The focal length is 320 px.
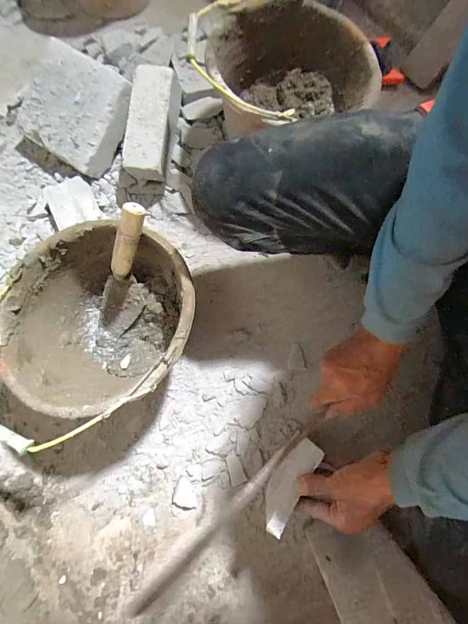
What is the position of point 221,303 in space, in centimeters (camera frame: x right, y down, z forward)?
(-2.5, -2.1, 66.4)

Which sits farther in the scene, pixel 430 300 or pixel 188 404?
pixel 188 404

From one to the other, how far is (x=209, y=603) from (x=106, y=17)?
4.332ft

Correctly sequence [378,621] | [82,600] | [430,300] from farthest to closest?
1. [82,600]
2. [378,621]
3. [430,300]

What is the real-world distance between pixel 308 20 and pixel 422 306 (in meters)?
0.560

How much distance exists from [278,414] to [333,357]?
251 mm

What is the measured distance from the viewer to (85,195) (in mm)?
653

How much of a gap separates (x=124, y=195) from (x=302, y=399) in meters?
0.560

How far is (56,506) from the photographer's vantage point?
0.605 metres

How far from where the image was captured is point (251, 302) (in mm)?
664

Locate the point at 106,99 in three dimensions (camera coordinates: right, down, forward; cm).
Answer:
(-24.3, -40.8, 58.4)

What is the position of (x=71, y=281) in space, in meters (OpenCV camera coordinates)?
(-0.281, -0.057, 0.566)

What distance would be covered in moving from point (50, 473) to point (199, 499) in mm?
269

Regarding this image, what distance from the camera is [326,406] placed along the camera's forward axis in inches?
16.49

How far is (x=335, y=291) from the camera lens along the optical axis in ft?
2.177

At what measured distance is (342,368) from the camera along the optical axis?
401mm

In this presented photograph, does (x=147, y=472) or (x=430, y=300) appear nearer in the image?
(x=430, y=300)

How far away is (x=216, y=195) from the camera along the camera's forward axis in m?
0.367

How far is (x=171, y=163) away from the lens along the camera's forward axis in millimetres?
654

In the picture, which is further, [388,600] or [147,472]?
[147,472]

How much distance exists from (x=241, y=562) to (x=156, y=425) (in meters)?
0.267

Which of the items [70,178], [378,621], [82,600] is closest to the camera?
[378,621]

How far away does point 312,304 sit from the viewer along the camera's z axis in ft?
2.175
